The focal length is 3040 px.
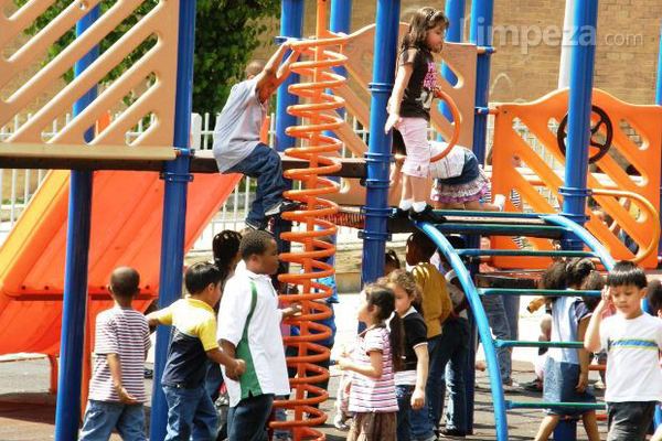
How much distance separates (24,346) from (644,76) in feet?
99.7

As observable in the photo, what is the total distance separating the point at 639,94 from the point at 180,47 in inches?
1363

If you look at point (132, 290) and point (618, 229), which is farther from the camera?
point (618, 229)

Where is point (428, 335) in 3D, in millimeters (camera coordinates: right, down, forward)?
(609, 719, 18978)

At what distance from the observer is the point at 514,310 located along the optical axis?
2572cm

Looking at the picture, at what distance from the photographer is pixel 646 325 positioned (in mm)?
16161

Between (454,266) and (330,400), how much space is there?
523 centimetres

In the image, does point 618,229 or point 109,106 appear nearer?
point 109,106

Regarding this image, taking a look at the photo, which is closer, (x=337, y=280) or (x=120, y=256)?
(x=120, y=256)

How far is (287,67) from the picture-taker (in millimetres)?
18706

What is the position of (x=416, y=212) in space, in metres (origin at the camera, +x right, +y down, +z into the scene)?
(0.53, -0.05, 18.95)

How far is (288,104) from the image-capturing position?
21.1 m

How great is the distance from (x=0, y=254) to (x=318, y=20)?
3907 mm

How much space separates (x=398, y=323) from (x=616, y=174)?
6891 mm

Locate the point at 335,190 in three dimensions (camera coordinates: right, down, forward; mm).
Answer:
(31, -187, 18797)

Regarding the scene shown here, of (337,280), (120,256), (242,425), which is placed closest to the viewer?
(242,425)

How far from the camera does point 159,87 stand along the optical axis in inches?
688

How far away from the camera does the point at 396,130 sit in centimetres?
1939

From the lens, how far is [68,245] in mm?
19387

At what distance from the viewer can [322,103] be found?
19175 mm

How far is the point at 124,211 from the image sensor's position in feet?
73.4

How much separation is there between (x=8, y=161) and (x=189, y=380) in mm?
1566

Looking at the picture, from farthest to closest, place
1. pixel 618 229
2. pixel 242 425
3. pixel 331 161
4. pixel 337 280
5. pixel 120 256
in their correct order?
pixel 337 280, pixel 618 229, pixel 120 256, pixel 331 161, pixel 242 425
